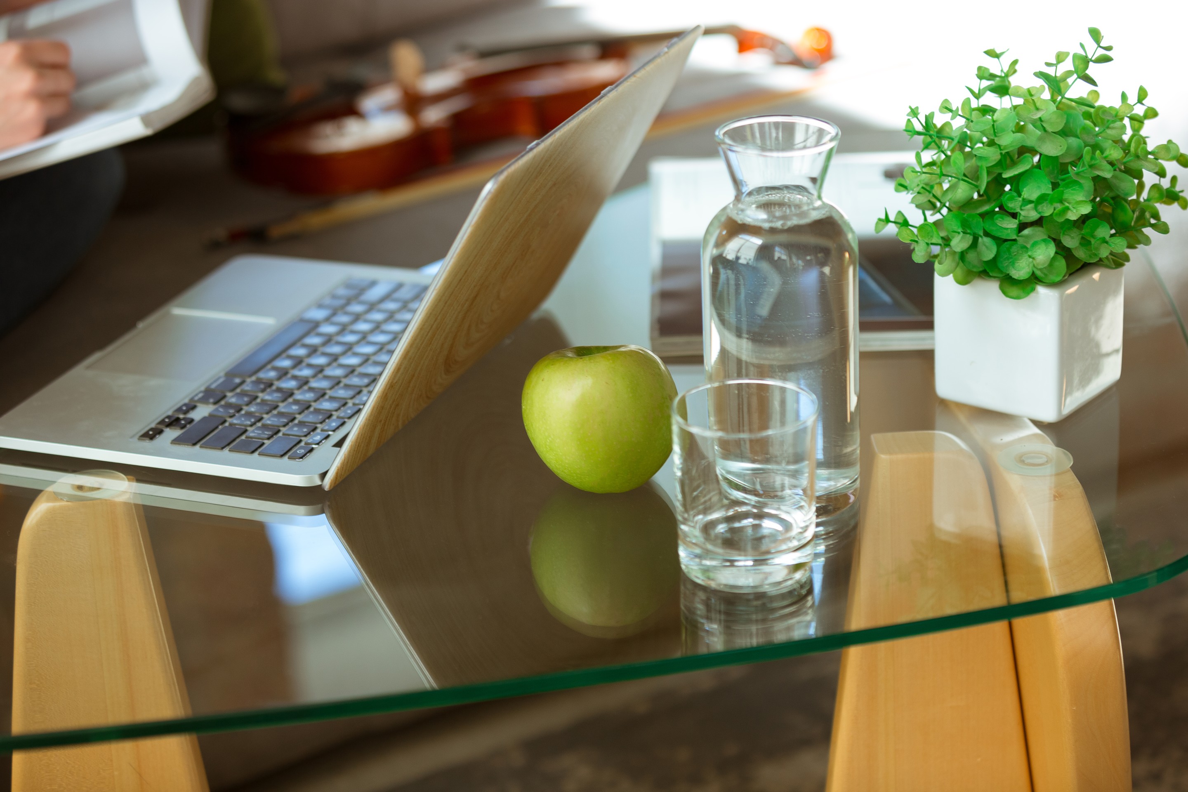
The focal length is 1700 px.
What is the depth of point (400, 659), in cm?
72.2
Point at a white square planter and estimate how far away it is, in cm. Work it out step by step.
Location: (1030, 343)
Endpoints: (937, 355), (1120, 331)
Size in the image = sqrt((1120 - 937)**2 + (355 - 331)**2) = 185 px
Actual size ~ 9.3 cm
Distance from the camera = focal length * actual size / size in the image = 1700 * 9.3 / 185 = 85.5 cm
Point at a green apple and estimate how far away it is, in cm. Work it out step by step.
Location: (600, 416)
Endpoints: (529, 373), (668, 455)
Size in the image = sqrt((668 - 529)**2 + (455 - 373)**2) = 161 px
Actual size ~ 7.7 cm
Distance from the camera = focal length * actual size / size in the image = 1700 * 7.7 / 161 = 81.3 cm
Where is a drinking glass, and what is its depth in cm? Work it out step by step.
Location: (746, 484)
Endpoints: (744, 379), (746, 590)
Size in the image = sqrt((746 - 744)**2 + (590 - 379)**2) = 211 px
Actual size ~ 9.3 cm
Distance from the camera = focal length * actual size / size in the image = 1700 * 9.3 / 211 = 74.9 cm
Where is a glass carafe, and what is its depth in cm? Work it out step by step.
Location: (787, 283)
Endpoints: (758, 119), (826, 511)
Size in the image = sqrt((826 - 758)**2 + (511 - 119)**2) = 398 px
Actual size ~ 18.7 cm
Distance from the camera = focal length * actual size / size in the image = 1700 * 18.7 / 398 = 79.9 cm
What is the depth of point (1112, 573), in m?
0.739
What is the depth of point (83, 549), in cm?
81.9
